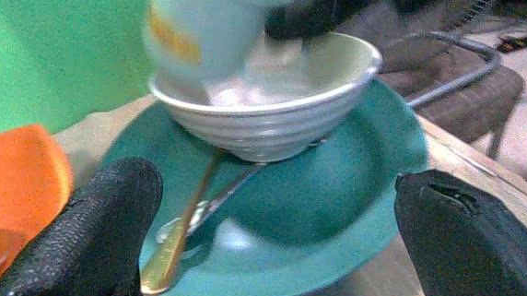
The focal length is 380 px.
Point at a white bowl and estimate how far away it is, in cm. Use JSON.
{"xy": [263, 115], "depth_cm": 19.5}
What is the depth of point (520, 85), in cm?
73.4
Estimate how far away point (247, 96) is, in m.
0.298
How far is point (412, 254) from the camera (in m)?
0.092
